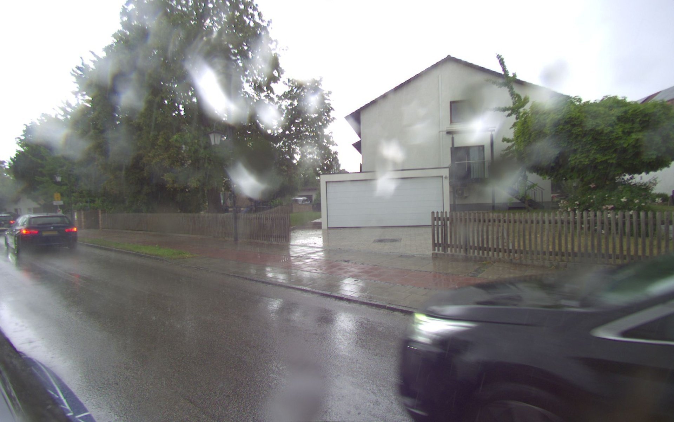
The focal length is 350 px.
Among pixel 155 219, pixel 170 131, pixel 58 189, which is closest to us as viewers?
pixel 170 131

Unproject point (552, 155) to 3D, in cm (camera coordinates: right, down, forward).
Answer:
(658, -156, 1046)

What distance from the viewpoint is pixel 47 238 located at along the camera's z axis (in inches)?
476

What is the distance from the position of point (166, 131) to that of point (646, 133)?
18.4m

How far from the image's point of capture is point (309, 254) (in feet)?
33.7

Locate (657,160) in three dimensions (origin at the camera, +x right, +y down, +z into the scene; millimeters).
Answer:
(8387, -1234, 9022)

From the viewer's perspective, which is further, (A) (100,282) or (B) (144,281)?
(B) (144,281)

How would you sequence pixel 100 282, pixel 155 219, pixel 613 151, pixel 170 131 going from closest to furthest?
pixel 100 282, pixel 613 151, pixel 170 131, pixel 155 219

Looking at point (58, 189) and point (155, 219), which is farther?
point (58, 189)

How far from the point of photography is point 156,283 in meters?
21.0

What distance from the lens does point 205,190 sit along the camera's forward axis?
17.7 metres

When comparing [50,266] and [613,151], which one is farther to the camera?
[50,266]

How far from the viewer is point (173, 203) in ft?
72.9

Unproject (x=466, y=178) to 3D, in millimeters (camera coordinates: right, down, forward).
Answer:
(8227, -1850, 21396)

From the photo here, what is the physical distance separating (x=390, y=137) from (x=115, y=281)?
17.9 metres

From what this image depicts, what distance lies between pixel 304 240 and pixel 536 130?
862 centimetres

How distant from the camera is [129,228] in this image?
69.9 ft

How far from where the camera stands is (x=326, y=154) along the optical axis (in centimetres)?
1935

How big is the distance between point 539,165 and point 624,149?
252 cm

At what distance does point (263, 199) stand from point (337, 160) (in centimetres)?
1836

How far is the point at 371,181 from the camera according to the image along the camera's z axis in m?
16.6

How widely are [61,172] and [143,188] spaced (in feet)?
61.3

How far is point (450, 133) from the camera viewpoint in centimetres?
1995
